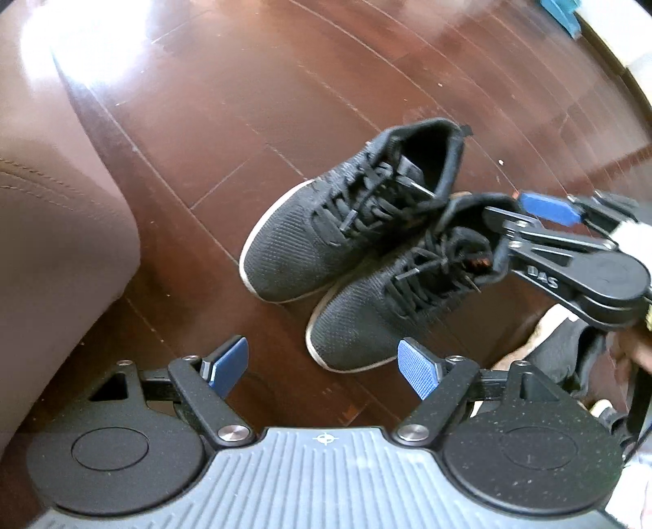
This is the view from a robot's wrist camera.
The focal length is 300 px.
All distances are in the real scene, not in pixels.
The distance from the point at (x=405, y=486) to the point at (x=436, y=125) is 32.2cm.
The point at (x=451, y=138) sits 28.2cm from the camera.
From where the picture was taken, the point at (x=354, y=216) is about 26.9cm away.
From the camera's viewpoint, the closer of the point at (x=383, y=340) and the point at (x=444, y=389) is the point at (x=444, y=389).
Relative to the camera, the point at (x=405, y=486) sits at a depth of 4.5cm.
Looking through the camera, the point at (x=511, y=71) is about 46.3cm away.
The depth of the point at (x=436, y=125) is 28.2cm.
